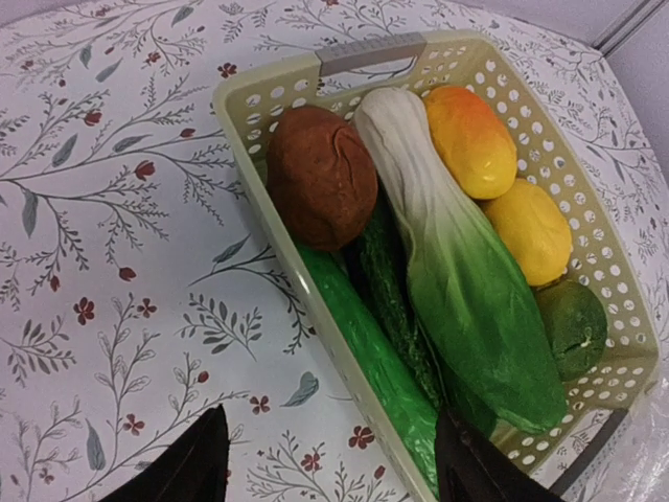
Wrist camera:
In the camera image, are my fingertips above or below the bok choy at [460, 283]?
Below.
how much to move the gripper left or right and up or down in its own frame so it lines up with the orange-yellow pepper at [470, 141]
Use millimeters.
86 to the right, then 58 up
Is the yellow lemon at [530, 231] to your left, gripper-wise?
No.
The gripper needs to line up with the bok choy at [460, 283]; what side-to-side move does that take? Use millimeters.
66 to the right
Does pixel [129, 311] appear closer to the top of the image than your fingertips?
Yes.
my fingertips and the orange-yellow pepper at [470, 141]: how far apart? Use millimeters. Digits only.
182
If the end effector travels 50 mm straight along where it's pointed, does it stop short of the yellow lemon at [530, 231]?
Yes.
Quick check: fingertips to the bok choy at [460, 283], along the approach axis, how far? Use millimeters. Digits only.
89
